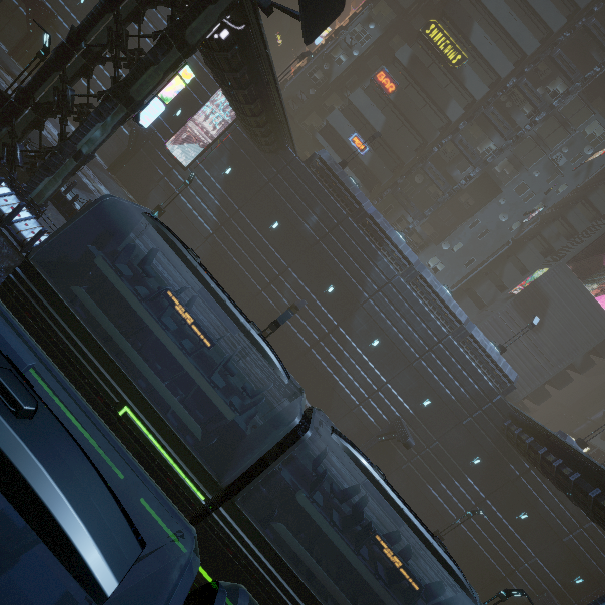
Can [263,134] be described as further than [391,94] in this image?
No

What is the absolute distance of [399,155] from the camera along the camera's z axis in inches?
1304

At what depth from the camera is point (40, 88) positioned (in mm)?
12528

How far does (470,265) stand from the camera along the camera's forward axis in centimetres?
3605

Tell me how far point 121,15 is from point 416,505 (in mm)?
34271

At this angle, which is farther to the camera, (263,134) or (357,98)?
(357,98)

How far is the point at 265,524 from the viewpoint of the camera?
29.2ft

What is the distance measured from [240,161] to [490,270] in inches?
1211

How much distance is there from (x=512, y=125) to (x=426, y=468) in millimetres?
36469

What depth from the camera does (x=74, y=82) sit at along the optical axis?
524 inches

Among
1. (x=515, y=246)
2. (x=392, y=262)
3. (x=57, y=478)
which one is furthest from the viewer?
(x=515, y=246)

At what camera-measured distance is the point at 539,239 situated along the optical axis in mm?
37084

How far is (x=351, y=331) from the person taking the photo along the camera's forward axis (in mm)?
25391

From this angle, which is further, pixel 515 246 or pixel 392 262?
pixel 515 246

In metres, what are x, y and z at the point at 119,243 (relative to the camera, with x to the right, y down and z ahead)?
(-6.12, -1.96, 10.73)

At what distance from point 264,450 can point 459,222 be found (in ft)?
131

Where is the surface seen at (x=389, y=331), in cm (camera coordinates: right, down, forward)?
(673, 222, 2490)

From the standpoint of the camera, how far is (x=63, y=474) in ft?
8.66

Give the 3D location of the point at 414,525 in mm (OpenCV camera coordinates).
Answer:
(3169, 6324, 9024)

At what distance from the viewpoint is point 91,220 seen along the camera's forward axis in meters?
8.84

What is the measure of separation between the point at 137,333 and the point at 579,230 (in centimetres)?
4551

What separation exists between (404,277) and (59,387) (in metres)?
22.2

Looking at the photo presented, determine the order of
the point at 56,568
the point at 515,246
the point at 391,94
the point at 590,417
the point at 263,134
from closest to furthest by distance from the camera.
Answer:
the point at 56,568 < the point at 263,134 < the point at 391,94 < the point at 515,246 < the point at 590,417
